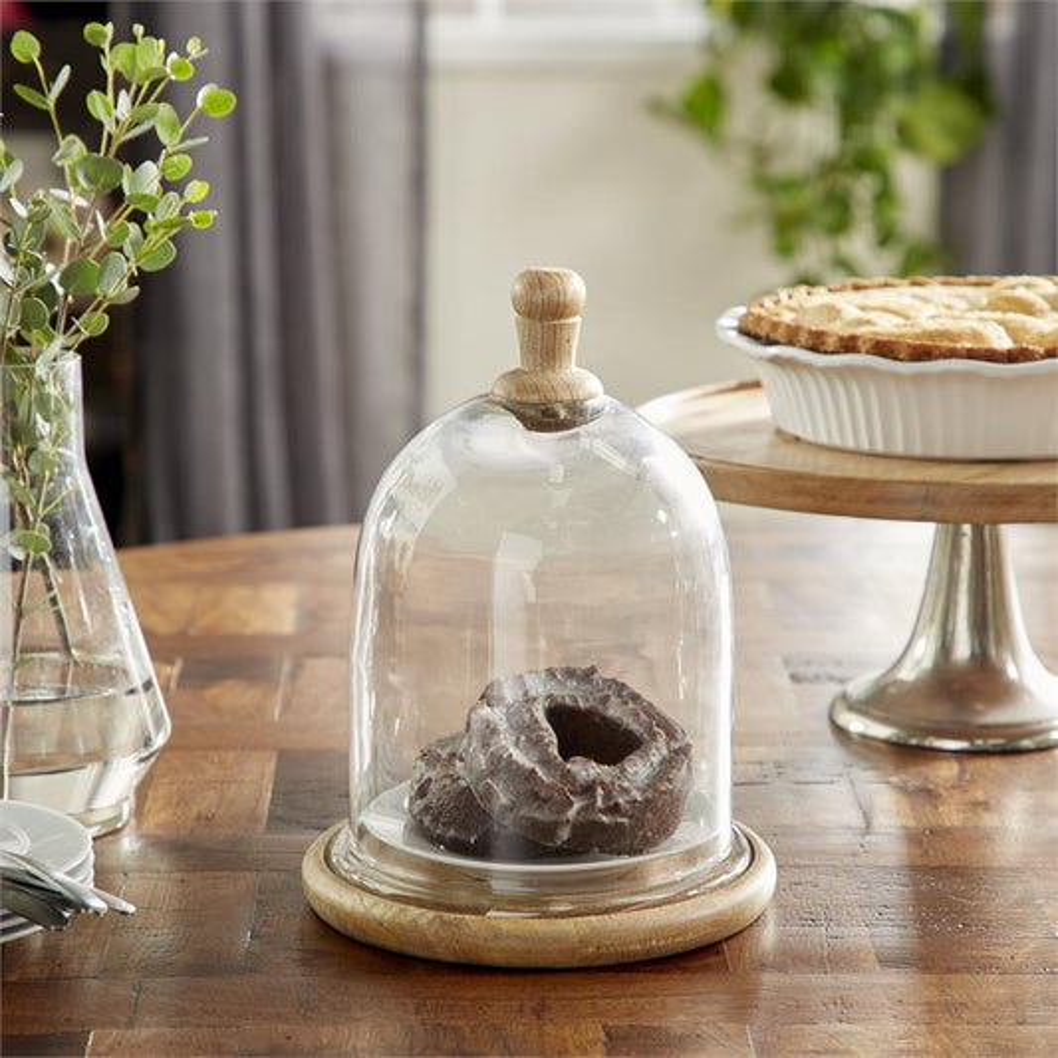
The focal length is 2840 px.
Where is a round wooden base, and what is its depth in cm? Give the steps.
Pixel: (540, 931)
Endpoints: (310, 904), (759, 916)
Span in the image = √((759 - 310)² + (916 - 904)²) = 449 px
Actual span ≈ 18.3 cm
Depth = focal length · actual span / span in the image = 2840 · 18.3 / 449 = 115.8 cm
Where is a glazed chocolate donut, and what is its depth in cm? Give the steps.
Pixel: (576, 761)
Endpoints: (467, 723), (685, 798)
Span in the image = √((685 - 467)² + (798 - 723)²) = 231 px
Actual span ≈ 9.6 cm
Depth = focal length · actual span / span in the image = 2840 · 9.6 / 231 = 118.0 cm
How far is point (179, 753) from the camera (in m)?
1.413
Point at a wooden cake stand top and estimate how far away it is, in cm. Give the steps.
Pixel: (838, 473)
Endpoints: (640, 409), (1057, 513)
Span in the image = √((1057 - 640)² + (513 - 409)²) = 430 px
Actual span ≈ 21.5 cm
Depth = focal length · actual span / span in the image = 2840 · 21.5 / 430 = 142.0 cm
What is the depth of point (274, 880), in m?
1.246
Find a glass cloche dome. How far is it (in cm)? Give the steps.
Pixel: (538, 667)
Endpoints: (538, 959), (556, 268)
Span in the image = √((556 - 538)² + (959 - 268)²) = 691 px
Actual span ≈ 30.0 cm
Depth = focal length · actual span / span in the image = 2840 · 30.0 / 691 = 123.3 cm
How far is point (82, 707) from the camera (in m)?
1.268
